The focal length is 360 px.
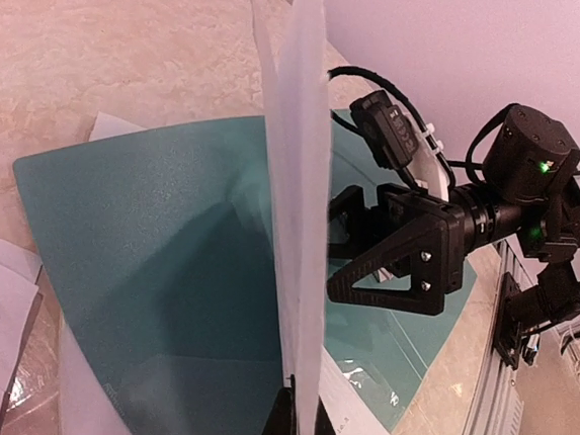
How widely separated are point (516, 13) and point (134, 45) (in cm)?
61.4

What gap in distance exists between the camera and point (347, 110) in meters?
0.502

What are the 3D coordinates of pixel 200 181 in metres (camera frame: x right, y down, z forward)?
(-0.071, -0.029, 0.278)

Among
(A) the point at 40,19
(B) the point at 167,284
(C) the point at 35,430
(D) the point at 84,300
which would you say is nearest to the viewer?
(C) the point at 35,430

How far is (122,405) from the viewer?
164 millimetres

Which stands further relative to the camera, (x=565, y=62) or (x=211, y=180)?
(x=565, y=62)

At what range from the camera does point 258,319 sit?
24.5 centimetres

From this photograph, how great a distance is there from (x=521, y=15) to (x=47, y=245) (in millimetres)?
731

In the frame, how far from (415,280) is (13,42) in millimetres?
391

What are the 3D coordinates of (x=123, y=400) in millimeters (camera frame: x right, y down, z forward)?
(-92, 101, 165)

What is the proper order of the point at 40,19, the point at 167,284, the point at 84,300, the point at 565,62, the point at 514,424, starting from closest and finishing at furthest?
the point at 84,300 < the point at 167,284 < the point at 40,19 < the point at 514,424 < the point at 565,62

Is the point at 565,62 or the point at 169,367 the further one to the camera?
the point at 565,62

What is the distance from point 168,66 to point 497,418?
0.568 m

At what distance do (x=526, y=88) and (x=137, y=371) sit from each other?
27.48 inches

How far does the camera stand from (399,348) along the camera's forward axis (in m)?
0.316

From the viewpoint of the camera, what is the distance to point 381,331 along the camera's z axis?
1.032ft

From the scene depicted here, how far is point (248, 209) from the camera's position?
29.3cm

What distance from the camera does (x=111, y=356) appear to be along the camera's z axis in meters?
0.174

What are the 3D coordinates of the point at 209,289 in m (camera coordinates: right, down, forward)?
(-0.055, 0.049, 0.235)

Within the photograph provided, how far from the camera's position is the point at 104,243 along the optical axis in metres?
0.206

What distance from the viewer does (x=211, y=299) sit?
23.1 cm

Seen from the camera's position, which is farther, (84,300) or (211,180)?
(211,180)

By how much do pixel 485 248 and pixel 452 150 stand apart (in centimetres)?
20.6
